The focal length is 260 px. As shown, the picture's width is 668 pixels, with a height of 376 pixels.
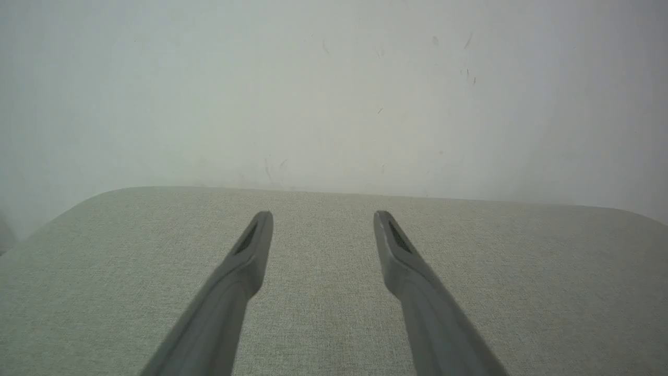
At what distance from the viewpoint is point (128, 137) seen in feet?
1.752

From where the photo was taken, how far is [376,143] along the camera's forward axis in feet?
1.832

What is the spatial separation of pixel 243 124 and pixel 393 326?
1.505 ft

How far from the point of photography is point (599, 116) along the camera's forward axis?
53.4 cm

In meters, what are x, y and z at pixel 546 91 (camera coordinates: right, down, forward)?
(0.432, -0.182, 0.506)

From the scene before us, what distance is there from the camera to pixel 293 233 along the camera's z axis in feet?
1.049

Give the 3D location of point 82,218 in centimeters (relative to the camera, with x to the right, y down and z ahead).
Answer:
(-35.0, 5.1, 34.9)

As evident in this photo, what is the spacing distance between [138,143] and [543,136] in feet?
2.896

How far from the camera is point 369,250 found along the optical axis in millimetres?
297

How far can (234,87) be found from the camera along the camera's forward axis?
1.612 ft

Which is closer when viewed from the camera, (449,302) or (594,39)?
(449,302)

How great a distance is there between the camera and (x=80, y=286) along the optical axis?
0.243 metres

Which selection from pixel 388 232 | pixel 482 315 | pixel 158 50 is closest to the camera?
pixel 388 232

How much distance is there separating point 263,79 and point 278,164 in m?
0.182

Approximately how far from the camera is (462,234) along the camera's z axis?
33.0 cm

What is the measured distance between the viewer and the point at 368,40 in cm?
45.5

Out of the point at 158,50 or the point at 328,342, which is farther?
the point at 158,50

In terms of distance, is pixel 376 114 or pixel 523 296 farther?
pixel 376 114

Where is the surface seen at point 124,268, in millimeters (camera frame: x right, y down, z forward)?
(-218, 91, 265)

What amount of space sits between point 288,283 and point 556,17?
622mm

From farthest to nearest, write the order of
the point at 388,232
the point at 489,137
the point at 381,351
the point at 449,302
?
1. the point at 489,137
2. the point at 381,351
3. the point at 388,232
4. the point at 449,302

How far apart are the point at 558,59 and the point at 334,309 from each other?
60.7cm

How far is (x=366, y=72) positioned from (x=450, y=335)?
49.1 centimetres
